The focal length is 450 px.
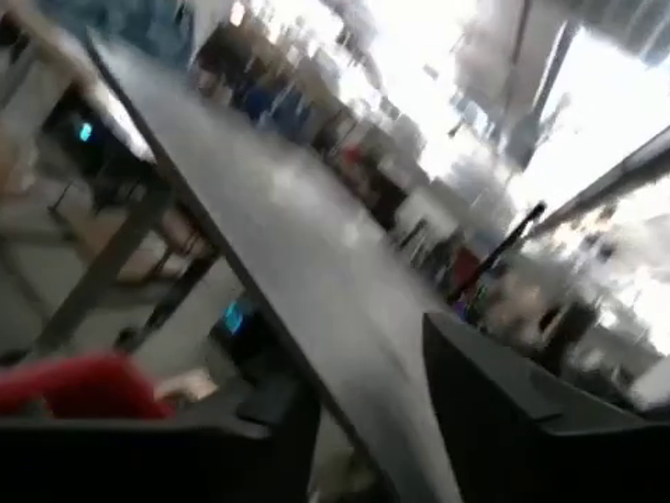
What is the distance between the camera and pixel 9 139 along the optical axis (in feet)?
6.656

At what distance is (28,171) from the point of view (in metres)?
1.908

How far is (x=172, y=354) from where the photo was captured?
2.285m

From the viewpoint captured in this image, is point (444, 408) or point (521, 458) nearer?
point (521, 458)

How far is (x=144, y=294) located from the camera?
186.6 cm

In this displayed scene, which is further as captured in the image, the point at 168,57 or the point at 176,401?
the point at 168,57

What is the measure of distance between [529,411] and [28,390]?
0.534 m

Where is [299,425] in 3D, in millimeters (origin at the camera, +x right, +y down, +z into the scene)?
(-6, 28, 74)

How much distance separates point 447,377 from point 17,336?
2.074 m

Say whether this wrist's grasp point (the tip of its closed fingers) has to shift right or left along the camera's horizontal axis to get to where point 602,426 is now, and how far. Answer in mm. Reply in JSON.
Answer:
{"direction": "right", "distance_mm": 23}

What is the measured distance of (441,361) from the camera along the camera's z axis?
0.299 ft

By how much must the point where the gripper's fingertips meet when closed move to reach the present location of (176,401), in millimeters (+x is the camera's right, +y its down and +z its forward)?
(-320, 274, 771)

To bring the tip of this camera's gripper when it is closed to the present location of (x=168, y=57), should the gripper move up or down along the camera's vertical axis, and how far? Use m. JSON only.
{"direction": "up", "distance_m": 0.768}

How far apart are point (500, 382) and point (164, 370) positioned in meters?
2.312

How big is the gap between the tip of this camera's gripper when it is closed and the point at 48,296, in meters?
2.310

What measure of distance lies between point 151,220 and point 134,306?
515 millimetres

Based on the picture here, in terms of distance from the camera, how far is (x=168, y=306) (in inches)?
80.46

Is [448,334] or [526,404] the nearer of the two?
[526,404]

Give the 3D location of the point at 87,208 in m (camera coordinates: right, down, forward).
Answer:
(-1.078, -0.185, 1.959)

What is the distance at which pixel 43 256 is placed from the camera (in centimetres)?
221.4

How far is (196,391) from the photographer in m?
0.932

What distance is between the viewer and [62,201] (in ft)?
6.168

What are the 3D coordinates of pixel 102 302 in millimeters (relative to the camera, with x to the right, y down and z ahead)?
(-846, 186, 1637)

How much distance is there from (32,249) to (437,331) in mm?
2582

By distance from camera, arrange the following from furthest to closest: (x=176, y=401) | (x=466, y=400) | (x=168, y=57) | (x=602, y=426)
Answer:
(x=168, y=57)
(x=176, y=401)
(x=466, y=400)
(x=602, y=426)

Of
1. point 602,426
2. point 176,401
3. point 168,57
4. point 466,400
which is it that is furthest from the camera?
point 168,57
